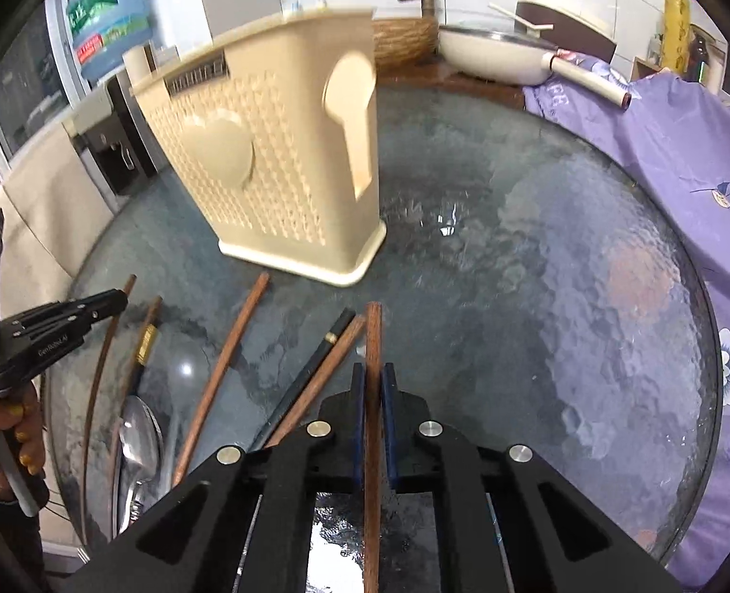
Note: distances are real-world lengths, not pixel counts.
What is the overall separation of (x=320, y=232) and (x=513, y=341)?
13.0 centimetres

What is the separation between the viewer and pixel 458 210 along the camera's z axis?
228mm

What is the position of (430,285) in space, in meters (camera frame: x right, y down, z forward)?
(0.042, -0.007, 0.188)

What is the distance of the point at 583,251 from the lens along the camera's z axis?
190 millimetres

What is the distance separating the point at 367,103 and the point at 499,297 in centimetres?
14.1

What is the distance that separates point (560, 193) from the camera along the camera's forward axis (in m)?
0.234

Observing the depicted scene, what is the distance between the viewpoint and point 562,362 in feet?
0.477

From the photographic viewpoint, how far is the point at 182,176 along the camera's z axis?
16.3 centimetres

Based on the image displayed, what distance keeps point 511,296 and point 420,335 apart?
0.222ft

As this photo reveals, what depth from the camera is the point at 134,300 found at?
0.713 feet

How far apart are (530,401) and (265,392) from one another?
0.494 feet

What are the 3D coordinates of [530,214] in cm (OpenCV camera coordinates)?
(14.3, -7.1, 21.9)

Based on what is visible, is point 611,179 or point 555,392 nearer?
point 555,392

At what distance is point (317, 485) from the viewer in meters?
0.064

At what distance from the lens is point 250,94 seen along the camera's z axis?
0.309 feet

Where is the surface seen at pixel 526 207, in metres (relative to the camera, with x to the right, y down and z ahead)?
(0.143, -0.079, 0.225)

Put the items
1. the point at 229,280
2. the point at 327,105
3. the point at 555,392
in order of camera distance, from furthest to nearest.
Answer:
the point at 229,280, the point at 555,392, the point at 327,105

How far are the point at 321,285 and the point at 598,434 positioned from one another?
0.668ft

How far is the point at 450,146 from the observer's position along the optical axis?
0.971 feet

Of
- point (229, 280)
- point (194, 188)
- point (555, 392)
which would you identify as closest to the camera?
point (555, 392)

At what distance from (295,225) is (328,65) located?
0.095 m

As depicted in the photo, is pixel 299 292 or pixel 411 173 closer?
pixel 299 292

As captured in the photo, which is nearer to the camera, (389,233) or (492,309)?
(492,309)
